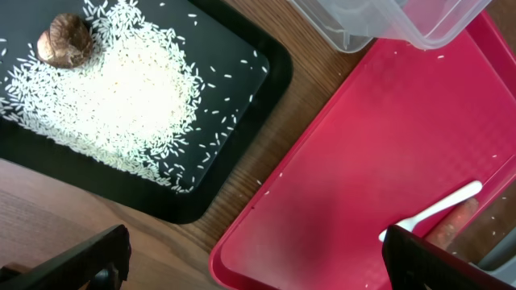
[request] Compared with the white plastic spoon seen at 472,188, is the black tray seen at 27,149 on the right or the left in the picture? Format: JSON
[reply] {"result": "left"}
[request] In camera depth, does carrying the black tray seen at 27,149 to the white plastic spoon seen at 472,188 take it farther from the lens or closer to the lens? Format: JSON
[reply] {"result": "farther"}
